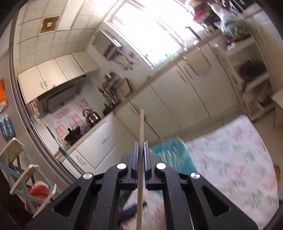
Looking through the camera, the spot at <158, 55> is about one thousand two hundred sixty-one millimetres away.
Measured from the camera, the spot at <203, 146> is three hundred six millimetres away.
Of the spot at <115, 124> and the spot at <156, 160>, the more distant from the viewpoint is the spot at <115, 124>.
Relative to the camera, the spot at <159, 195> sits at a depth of two hundred fifty-nine millimetres.
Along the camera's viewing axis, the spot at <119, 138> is one thousand four hundred eight millimetres out.
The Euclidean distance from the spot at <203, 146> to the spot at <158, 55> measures one thousand three hundred thirty-eight millimetres.
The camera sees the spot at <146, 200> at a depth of two hundred seventy millimetres.
